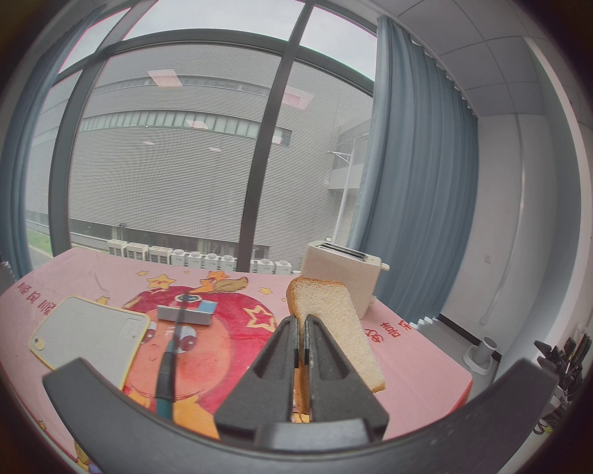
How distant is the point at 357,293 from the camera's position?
40.8cm

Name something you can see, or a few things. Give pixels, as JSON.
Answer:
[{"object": "knife", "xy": [166, 376]}, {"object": "board", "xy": [86, 336]}]

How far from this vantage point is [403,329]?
37.2 cm

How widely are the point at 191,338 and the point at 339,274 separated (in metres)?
0.376

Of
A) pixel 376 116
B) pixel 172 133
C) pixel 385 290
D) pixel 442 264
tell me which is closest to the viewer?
pixel 172 133

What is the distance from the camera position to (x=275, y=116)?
68.4 centimetres

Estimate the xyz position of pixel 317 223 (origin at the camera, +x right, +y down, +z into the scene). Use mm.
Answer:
(129, -75, 956)

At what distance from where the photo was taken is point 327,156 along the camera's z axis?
0.868m

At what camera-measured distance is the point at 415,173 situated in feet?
2.833

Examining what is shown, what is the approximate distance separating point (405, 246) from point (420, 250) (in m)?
0.239

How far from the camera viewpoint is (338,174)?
914 millimetres

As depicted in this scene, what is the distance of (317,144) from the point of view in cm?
83.6

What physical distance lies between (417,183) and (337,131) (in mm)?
628

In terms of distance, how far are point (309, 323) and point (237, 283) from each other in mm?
457

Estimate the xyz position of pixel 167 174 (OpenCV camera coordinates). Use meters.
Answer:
(-0.675, -0.327, 0.684)

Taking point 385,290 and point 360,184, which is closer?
point 360,184

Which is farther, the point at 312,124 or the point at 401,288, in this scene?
the point at 401,288

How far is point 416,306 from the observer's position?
128.6 centimetres
